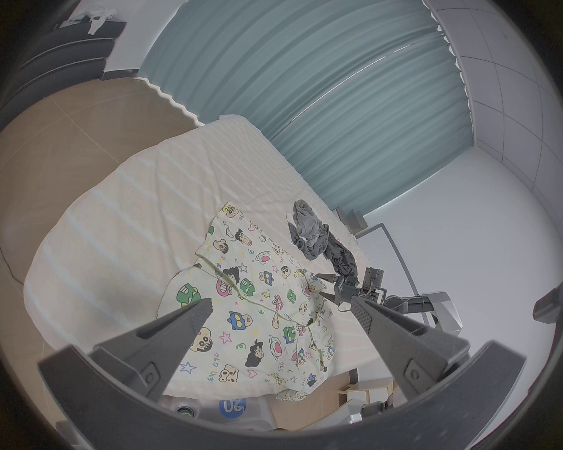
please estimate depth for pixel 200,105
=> 1.164 meters.
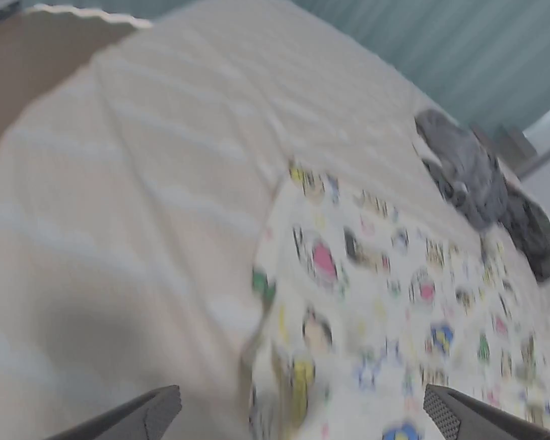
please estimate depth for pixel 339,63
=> 0.627 meters.
